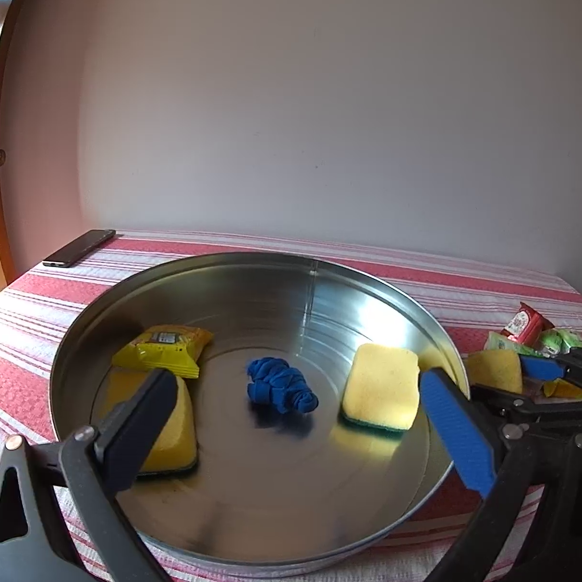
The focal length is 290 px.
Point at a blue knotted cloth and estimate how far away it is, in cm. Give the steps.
Location: (280, 388)
Edges: (247, 387), (308, 384)
Span in pixels = sqrt((308 - 247)^2 + (387 - 384)^2) = 61 px
Physical span ≈ 4.0 cm
Depth = focal length * physical span / span in pixels = 290 * 4.0 / 61 = 19.0 cm
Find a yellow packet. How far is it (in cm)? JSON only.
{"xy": [165, 349], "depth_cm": 17.8}
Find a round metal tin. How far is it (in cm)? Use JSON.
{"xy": [259, 289], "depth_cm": 29.2}
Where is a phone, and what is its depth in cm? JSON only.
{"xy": [78, 247], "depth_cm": 40.3}
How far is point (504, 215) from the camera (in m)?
0.509
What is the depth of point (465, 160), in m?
0.464
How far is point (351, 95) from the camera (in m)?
0.425
